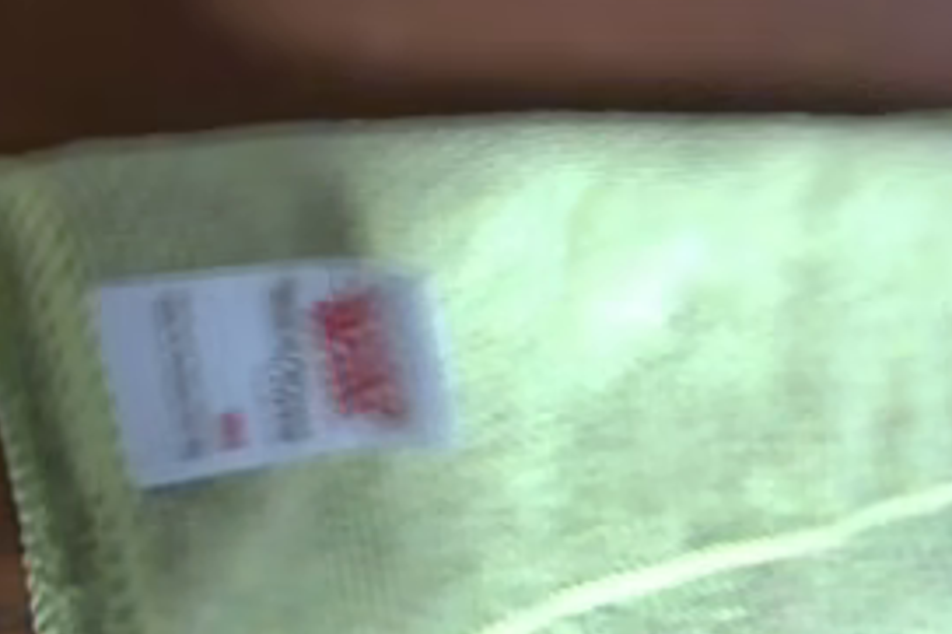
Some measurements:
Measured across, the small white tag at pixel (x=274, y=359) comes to 0.9 in.
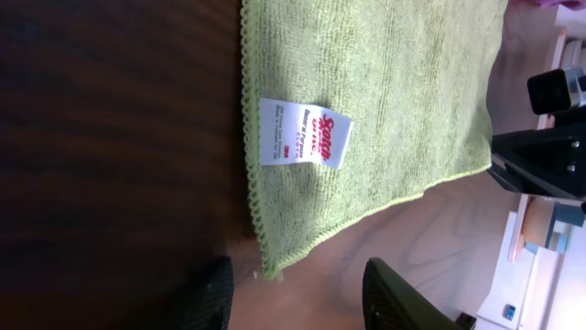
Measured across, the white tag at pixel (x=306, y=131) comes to 0.8 in.
